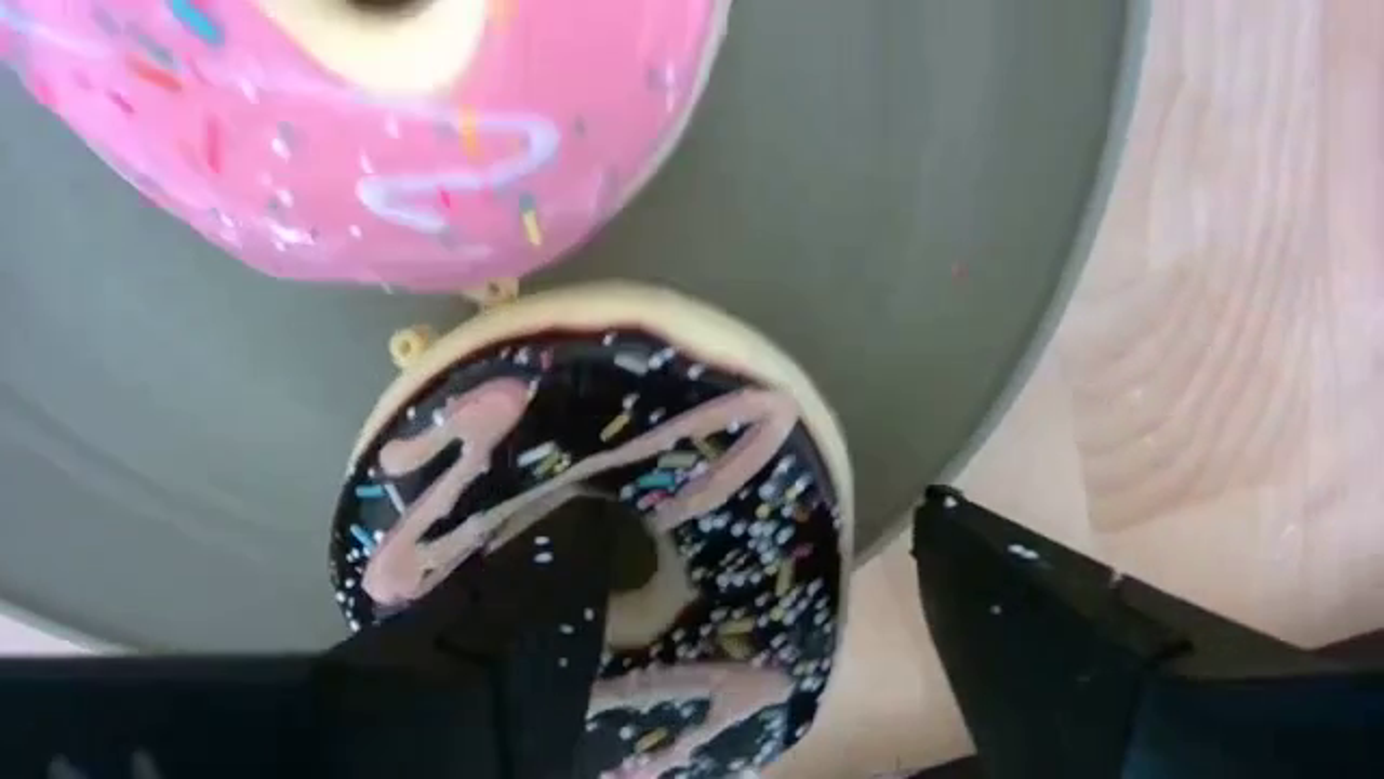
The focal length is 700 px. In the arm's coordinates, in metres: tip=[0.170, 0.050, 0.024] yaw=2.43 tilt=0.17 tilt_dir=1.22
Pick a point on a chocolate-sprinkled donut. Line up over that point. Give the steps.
Chocolate-sprinkled donut: at (714, 464)
Going straight down, the gripper lands at: (763, 511)
Error right in the picture ≈ -0.008 m
Error up in the picture ≈ 0.013 m
Picture right, in the arm's axes = (cos(yaw), sin(yaw)) = (cos(2.43), sin(2.43)) = (-0.757, 0.653)
Picture up, in the arm's axes = (-sin(yaw), cos(yaw)) = (-0.653, -0.757)
Move = error right × picture right + error up × picture up = -0.008 × (-0.757, 0.653) + 0.013 × (-0.653, -0.757) = (-0.002, -0.015) m
New position = tip + move = (0.170, 0.050) + (-0.002, -0.015) = (0.168, 0.035) m
Length of the move = √((-0.002)² + (-0.015)²) = 0.015 m
Already lined up (within 0.02 m)? 0.015 < 0.02, so yes
